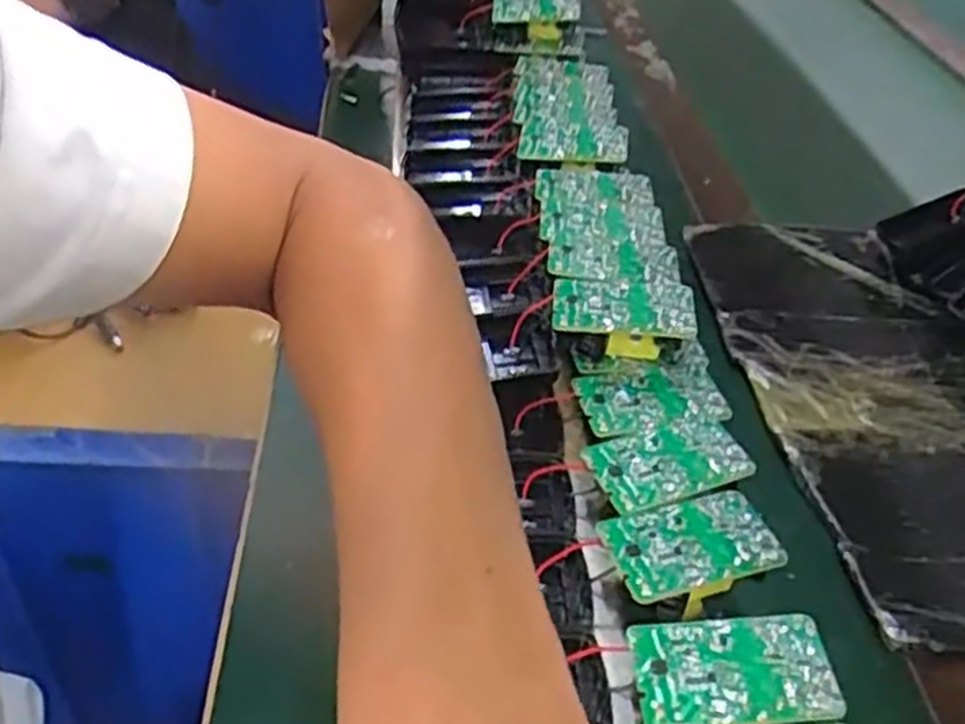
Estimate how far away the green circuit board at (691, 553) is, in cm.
33.3
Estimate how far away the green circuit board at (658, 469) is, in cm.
36.1
